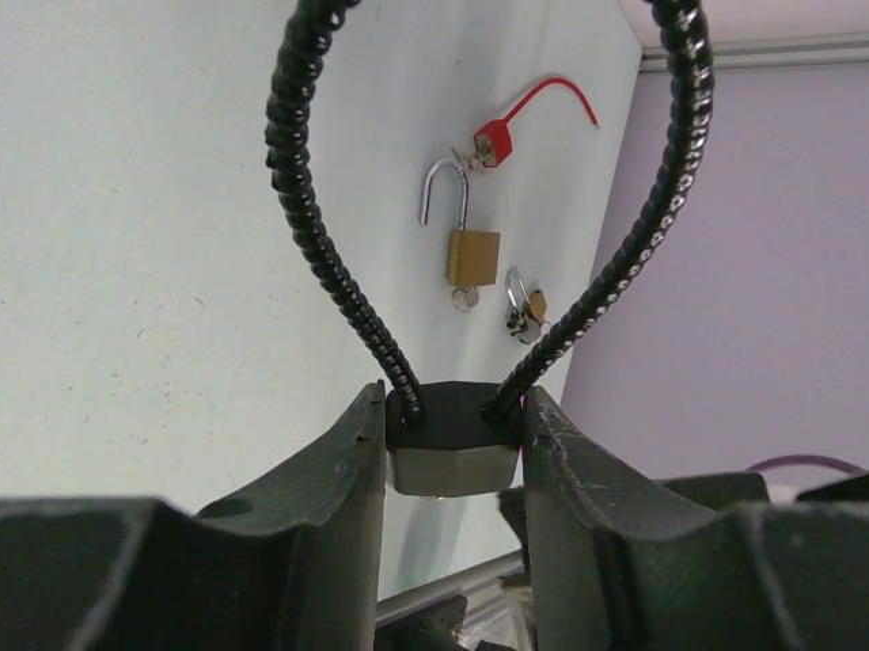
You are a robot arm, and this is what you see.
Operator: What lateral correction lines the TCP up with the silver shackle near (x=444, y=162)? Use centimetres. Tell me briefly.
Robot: Best guess: 1.7 cm to the left.
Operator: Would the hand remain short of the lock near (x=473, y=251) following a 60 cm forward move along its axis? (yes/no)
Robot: no
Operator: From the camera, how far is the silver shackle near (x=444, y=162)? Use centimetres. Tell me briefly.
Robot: 49.2 cm.
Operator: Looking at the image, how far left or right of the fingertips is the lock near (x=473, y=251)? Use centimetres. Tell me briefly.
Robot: For the lock near (x=473, y=251): 0.7 cm to the right.
